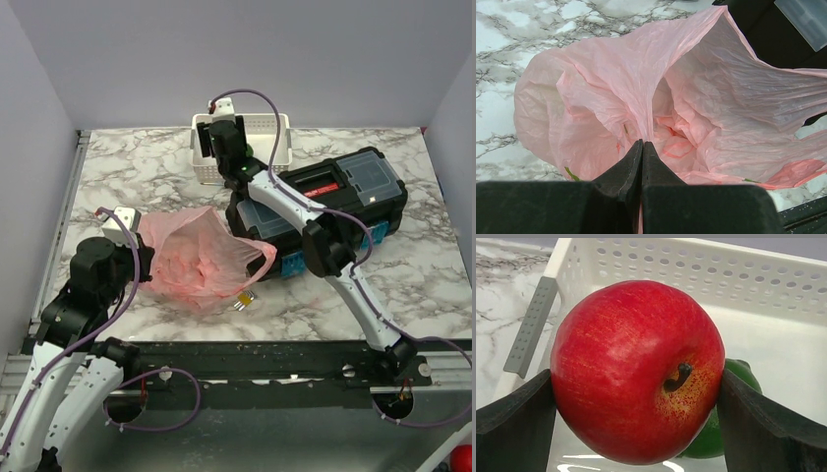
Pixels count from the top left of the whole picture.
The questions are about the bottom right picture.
Compared to 14 centimetres, is the red apple at <634, 370> wider? Answer: no
Is it the basket at <755, 273> or the red apple at <634, 370> that's farther from the camera? Reply in plain English. Answer: Looks like the basket.
